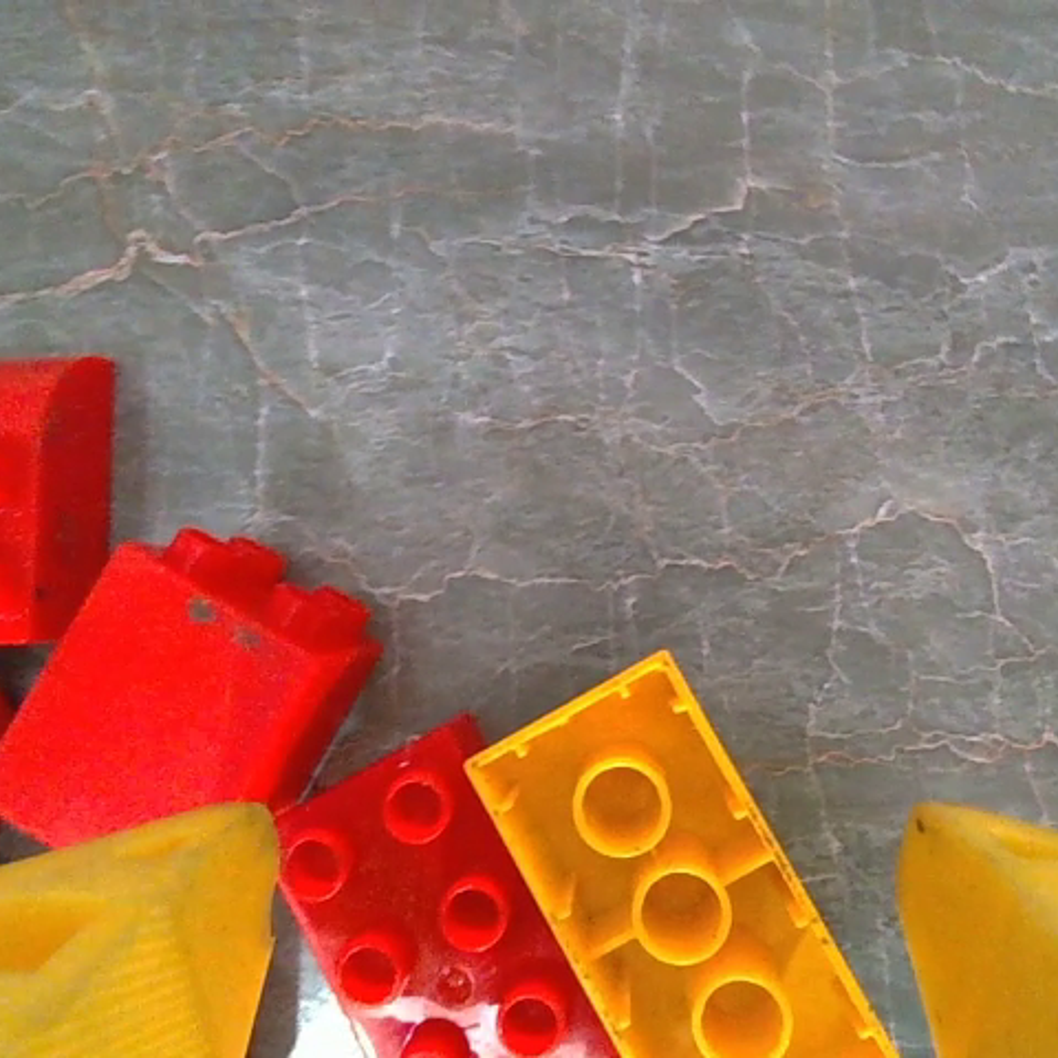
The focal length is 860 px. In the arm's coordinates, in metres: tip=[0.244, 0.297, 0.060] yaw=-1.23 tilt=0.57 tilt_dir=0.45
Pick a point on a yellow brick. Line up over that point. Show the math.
Yellow brick: at (677, 882)
Going straight down, the gripper lands at: (602, 800)
Offset right in the picture ≈ 0.011 m
Offset up in the picture ≈ -0.011 m
Picture right, in the arm's axes = (cos(yaw), sin(yaw)) = (cos(-1.23), sin(-1.23)) = (0.334, -0.942)
Picture up, in the arm's axes = (-sin(yaw), cos(yaw)) = (0.942, 0.334)
Move = offset right × picture right + offset up × picture up = 0.011 × (0.334, -0.942) + (-0.011) × (0.942, 0.334) = (-0.007, -0.014) m
Goal = tip + move = (0.244, 0.297) + (-0.007, -0.014) = (0.237, 0.283) m
Distance to move = √((-0.007)² + (-0.014)²) = 0.016 m
Lined up before moving (within 0.02 m)? 0.016 < 0.02, so yes
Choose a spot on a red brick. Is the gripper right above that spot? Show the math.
Red brick: at (424, 915)
Going straight down, the gripper lands at: (602, 800)
Offset right in the picture ≈ -0.024 m
Offset up in the picture ≈ -0.016 m
Picture right, in the arm's axes = (cos(yaw), sin(yaw)) = (cos(-1.23), sin(-1.23)) = (0.334, -0.942)
Picture up, in the arm's axes = (-sin(yaw), cos(yaw)) = (0.942, 0.334)
Move = offset right × picture right + offset up × picture up = -0.024 × (0.334, -0.942) + (-0.016) × (0.942, 0.334) = (-0.023, 0.017) m
Goal = tip + move = (0.244, 0.297) + (-0.023, 0.017) = (0.221, 0.314) m
Distance to move = √((-0.023)² + 0.017²) = 0.029 m
Lined up (within 0.02 m)? 0.029 ≥ 0.02, so no
